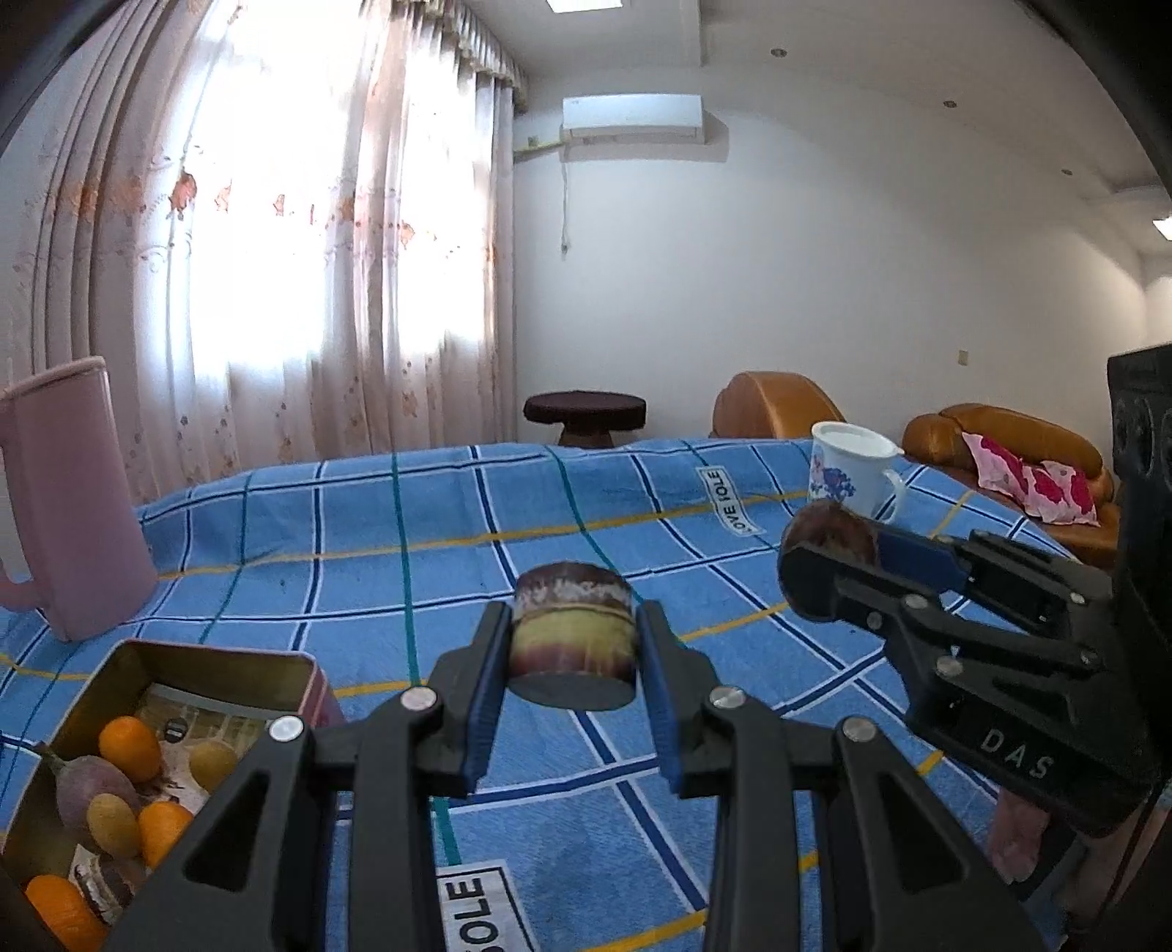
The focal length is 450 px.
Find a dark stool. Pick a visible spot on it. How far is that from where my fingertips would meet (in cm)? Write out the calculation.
Where the fingertips would meet: pixel (572, 617), depth ~ 13.1 cm
Dark stool: pixel (584, 414), depth ~ 203.1 cm
Forward = object depth - fingertip depth = 203.1 - 13.1 = 190.0 cm
Right of the fingertips ~ 5.4 cm
Down from the fingertips ~ -43.4 cm
Distance = sqrt(forward**2 + right**2 + down**2) = sqrt(190.0**2 + 5.4**2 + (-43.4)**2) = 195.0 cm
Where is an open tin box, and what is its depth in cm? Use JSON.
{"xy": [220, 663], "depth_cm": 16.3}
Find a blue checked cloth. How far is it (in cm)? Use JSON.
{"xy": [367, 556], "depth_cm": 33.9}
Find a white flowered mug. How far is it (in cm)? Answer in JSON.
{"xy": [854, 469], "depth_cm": 37.3}
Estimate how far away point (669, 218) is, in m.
2.094
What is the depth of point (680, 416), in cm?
247.1
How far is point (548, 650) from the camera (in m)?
0.098
